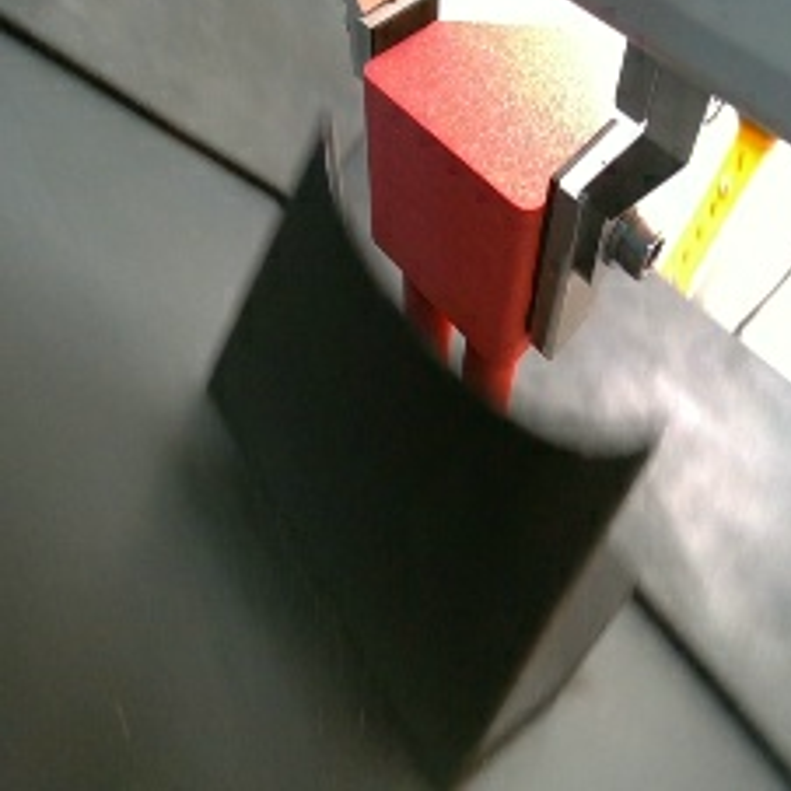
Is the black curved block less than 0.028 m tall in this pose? No
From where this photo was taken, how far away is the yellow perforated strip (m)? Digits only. 0.491
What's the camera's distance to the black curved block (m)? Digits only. 0.123
